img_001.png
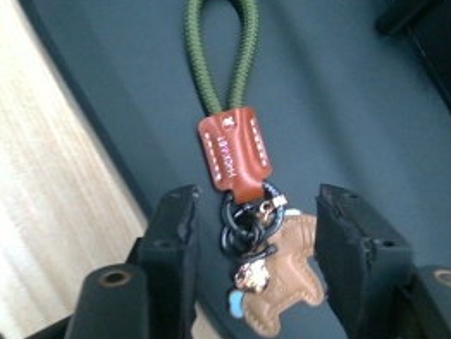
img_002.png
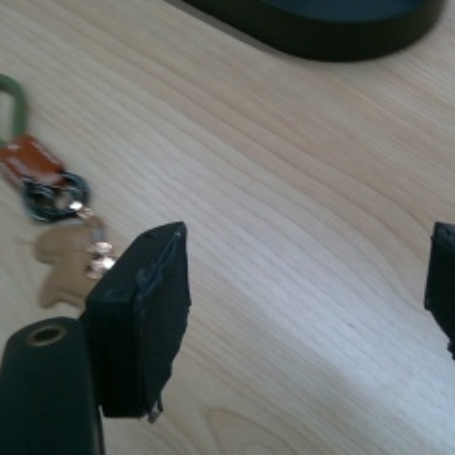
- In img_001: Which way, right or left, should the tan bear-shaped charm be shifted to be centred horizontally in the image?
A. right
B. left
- B.
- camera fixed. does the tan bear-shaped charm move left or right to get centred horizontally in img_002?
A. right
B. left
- A.
